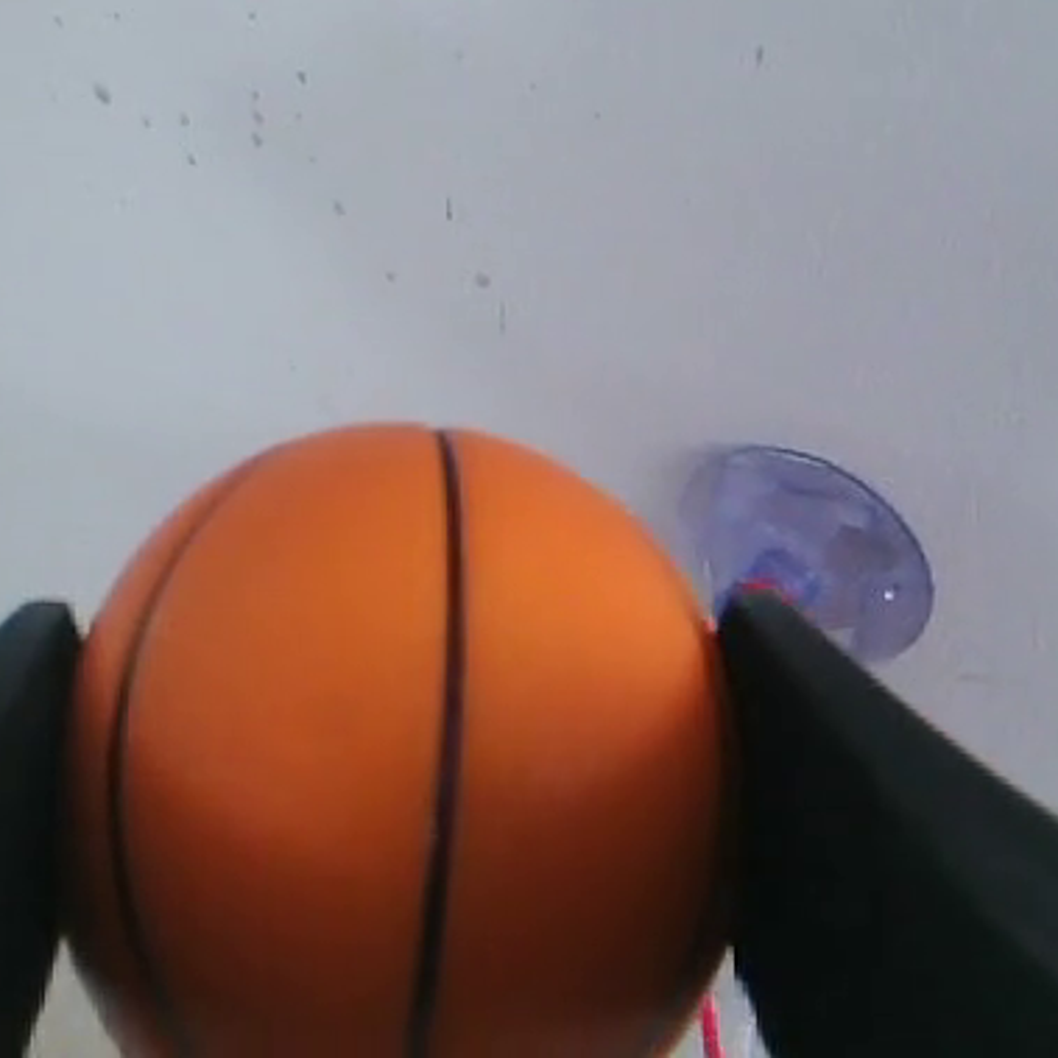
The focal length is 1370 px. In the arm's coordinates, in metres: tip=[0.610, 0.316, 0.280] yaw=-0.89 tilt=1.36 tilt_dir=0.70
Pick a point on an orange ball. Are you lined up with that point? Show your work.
Orange ball: pixel (397, 757)
Spot straight below the gripper: (416, 718)
Gap right in the picture ≈ -0.001 m
Gap up in the picture ≈ -0.021 m
Picture right, in the arm's axes = (cos(yaw), sin(yaw)) = (cos(-0.89), sin(-0.89)) = (0.629, -0.777)
Picture up, in the arm's axes = (-sin(yaw), cos(yaw)) = (0.777, 0.629)
Move = gap right × picture right + gap up × picture up = -0.001 × (0.629, -0.777) + (-0.021) × (0.777, 0.629) = (-0.017, -0.012) m
New position = tip + move = (0.610, 0.316) + (-0.017, -0.012) = (0.593, 0.304) m
Distance to move = √((-0.017)² + (-0.012)²) = 0.021 m
Lined up (within 0.02 m)? 0.021 ≥ 0.02, so no
